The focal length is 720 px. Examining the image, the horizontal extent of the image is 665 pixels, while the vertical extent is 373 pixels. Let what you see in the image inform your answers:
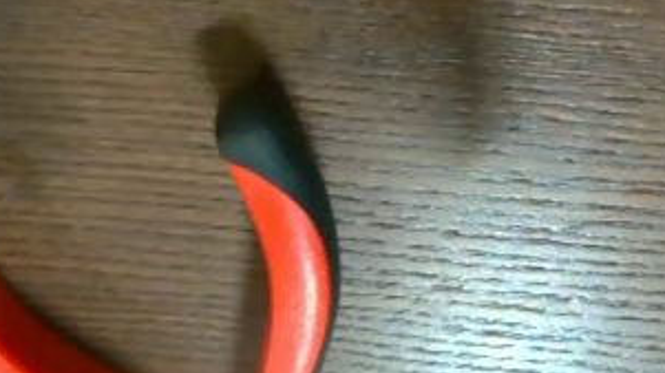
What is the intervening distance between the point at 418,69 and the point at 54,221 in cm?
6.7

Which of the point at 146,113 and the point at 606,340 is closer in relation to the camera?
the point at 146,113

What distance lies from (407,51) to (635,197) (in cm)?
5.0

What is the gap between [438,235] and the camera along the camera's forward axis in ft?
0.420

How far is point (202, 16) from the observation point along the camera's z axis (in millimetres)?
109

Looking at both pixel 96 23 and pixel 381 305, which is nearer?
pixel 96 23

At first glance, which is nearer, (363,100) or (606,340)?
(363,100)

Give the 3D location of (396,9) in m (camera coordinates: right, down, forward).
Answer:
(0.010, -0.027, 0.109)

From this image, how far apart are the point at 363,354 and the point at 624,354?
52 mm

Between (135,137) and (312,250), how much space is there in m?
0.034

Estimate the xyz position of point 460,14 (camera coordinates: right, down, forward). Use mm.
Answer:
(20, -27, 110)

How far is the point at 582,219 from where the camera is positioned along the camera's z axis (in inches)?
5.01

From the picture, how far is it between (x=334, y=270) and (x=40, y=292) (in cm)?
5.5

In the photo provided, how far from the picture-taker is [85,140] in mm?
118

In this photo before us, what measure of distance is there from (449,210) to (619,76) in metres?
0.036

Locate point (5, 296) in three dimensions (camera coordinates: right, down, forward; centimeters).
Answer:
(-5.7, 1.9, 12.7)

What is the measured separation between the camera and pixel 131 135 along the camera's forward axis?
4.63 inches

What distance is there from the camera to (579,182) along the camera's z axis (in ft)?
0.406

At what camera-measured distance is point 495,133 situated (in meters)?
0.119

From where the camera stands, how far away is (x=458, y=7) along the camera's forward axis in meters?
0.109

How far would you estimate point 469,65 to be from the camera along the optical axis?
11.4 cm
